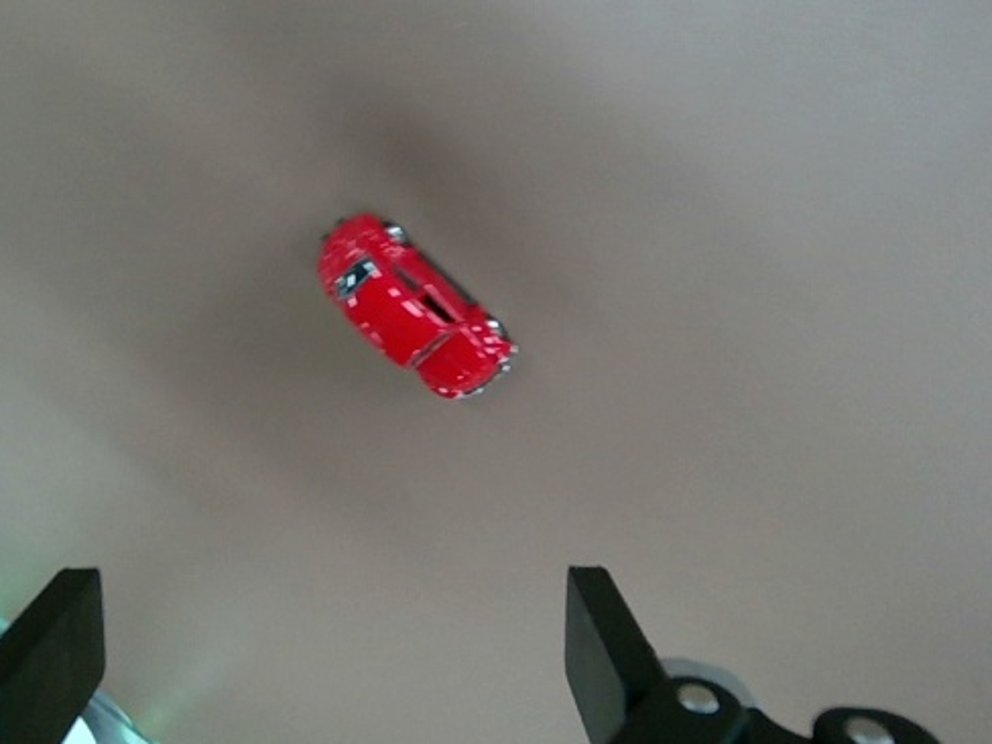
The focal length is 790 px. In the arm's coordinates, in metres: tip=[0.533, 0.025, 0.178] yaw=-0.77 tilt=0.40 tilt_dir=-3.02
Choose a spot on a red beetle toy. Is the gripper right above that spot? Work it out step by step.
Red beetle toy: at (413, 312)
Where the gripper would land: (473, 268)
Error right in the image ~ -0.017 m
Error up in the image ~ -0.005 m
Image right, in the arm's axes = (cos(yaw), sin(yaw)) = (cos(-0.77), sin(-0.77)) = (0.718, -0.696)
Image up, in the arm's axes = (-sin(yaw), cos(yaw)) = (0.696, 0.718)
Move = error right * image right + error up * image up = -0.017 * (0.718, -0.696) + (-0.005) * (0.696, 0.718) = (-0.016, 0.008) m
New position = tip + move = (0.533, 0.025) + (-0.016, 0.008) = (0.517, 0.033) m
Length of the move = sqrt((-0.016)**2 + 0.008**2) = 0.018 m
Lined up (within 0.02 m)? 0.018 < 0.02, so yes
